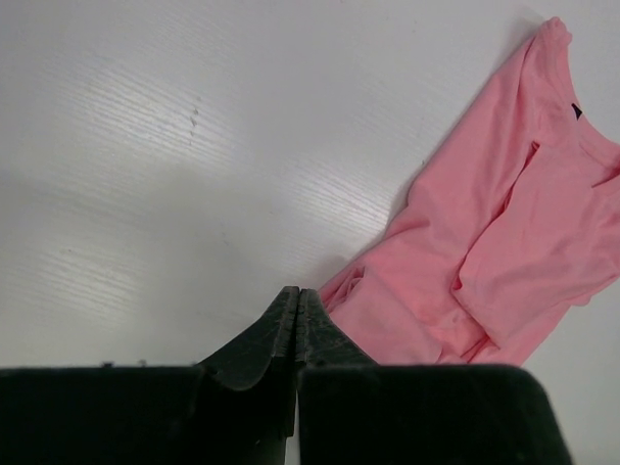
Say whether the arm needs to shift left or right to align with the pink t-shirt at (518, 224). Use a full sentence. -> Relative to the end effector, the pink t-shirt falls on the right.
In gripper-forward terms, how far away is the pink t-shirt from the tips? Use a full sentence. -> The gripper's remaining advance to be level with the pink t-shirt is 16.1 cm.
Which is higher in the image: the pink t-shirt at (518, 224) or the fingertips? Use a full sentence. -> The pink t-shirt at (518, 224) is higher in the image.
